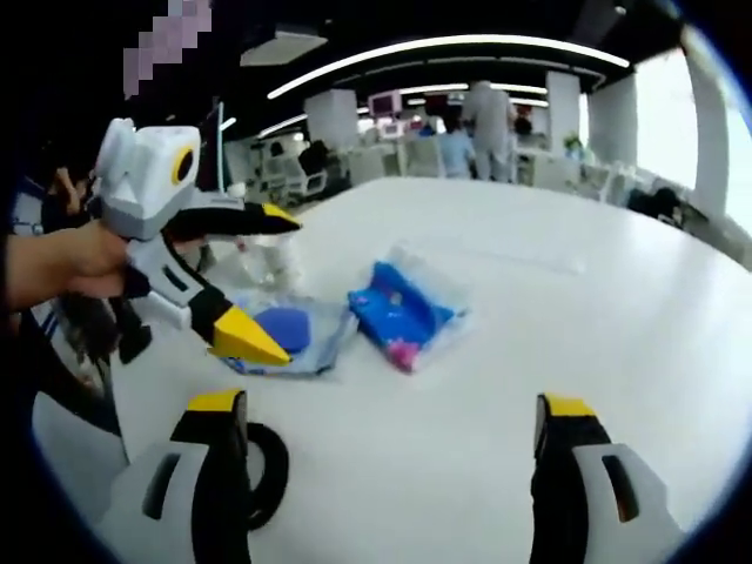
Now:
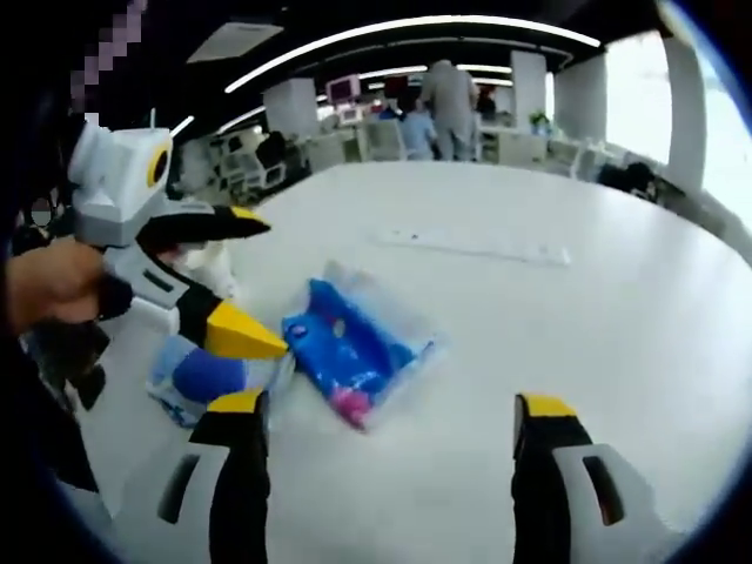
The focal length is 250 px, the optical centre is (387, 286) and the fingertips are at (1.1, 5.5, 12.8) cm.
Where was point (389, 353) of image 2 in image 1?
[435, 314]
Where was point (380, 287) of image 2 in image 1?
[431, 266]
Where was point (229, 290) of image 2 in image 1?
[298, 269]
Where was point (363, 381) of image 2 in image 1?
[412, 336]
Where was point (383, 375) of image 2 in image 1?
[428, 332]
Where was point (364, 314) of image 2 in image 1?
[418, 286]
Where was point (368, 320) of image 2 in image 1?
[420, 291]
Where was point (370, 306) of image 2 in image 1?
[423, 280]
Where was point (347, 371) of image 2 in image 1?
[398, 330]
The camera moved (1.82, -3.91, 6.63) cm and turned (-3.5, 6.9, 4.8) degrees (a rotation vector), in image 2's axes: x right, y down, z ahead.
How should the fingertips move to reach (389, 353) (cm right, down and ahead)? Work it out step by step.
Match in image 1: (435, 314)
Lens distortion: small
Without the rotation = (435, 314) rotated by (3.5, -6.9, -4.8) degrees = (406, 296)
Parallax in y = 296 − 353 = -57 px
Pixels from centre = 296 − 286 = 10 px
Depth = (focal length × move down − pixels from centre × move ahead) / parallax = (250 × (-3.91) − 10 × 6.63) / (-57) = (-977.5 − 66.3) / (-57) = -1043.8 / (-57) = 18.3 cm
Right of the camera = (x − centre x) × depth / focal length = (389 − 387) × 18.3 / 250 = 0.1 cm
Down from the camera = (y − centre y) × depth / focal length = (353 − 286) × 18.3 / 250 = 4.9 cm
Offset = (right, down, depth) − fingertips = (0.1, 4.9, 18.3) − (1.1, 5.5, 12.8) = (-1.0, -0.6, 5.5) cm
Would the fingertips close on that exact spot? no
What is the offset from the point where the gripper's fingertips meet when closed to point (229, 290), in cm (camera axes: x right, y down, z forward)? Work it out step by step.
Match in image 1: (298, 269)
Lens distortion: too large to triangulate
Depth ≈ 27.5 cm
Right of the camera ≈ -20.4 cm
Down from the camera ≈ 0.6 cm
Offset = (right, down, depth) − fingertips = (-20.4, 0.6, 27.5) − (1.1, 5.5, 12.8) = (-21.5, -4.9, 14.7) cm
Would the fingertips close on that exact spot? no
